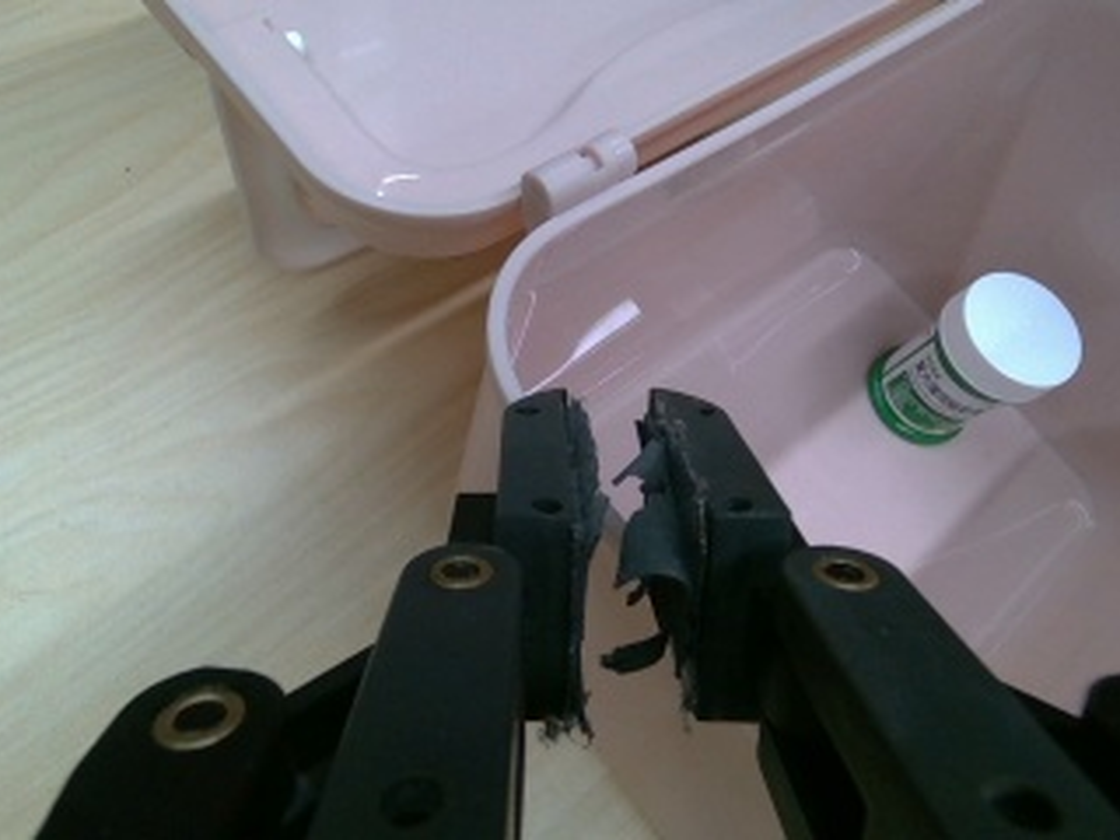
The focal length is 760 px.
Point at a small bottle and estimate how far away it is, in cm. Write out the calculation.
Position in the image: (995, 355)
Edges: (945, 307), (994, 404)
Apparent size = sqrt((994 - 945)^2 + (404 - 307)^2) = 109 px
Physical size: about 3.4 cm
Distance from the camera = focal length * physical size / apparent size = 760 * 3.4 / 109 = 23.7 cm
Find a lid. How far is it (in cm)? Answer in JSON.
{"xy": [418, 96], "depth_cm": 17.0}
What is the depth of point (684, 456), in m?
0.090
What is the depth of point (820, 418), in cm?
27.1
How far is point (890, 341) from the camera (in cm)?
28.9
